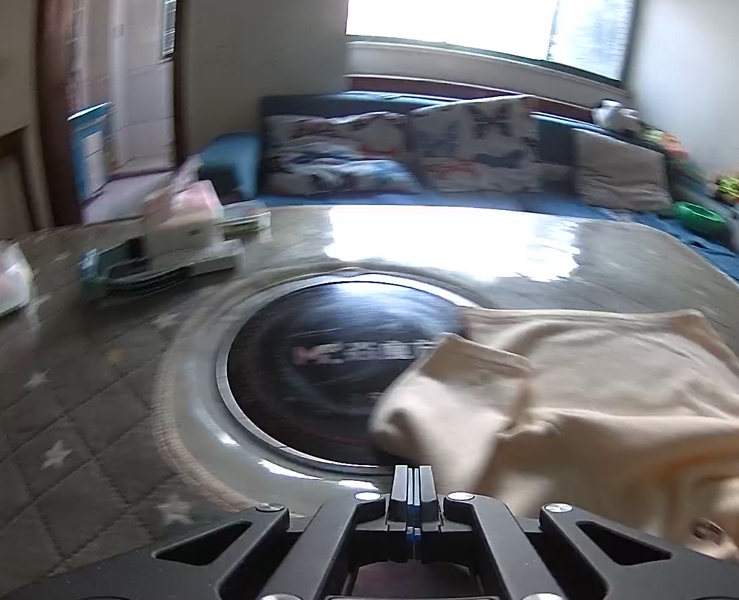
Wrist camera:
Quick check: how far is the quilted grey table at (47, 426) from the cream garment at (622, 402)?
43.7 centimeters
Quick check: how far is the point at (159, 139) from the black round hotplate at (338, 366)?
418.0 centimeters
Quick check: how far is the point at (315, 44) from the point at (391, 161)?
71.6 centimeters
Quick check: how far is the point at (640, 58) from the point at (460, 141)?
195.3 centimeters
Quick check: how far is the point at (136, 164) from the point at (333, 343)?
418.4 centimeters
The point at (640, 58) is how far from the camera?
249.3 centimeters
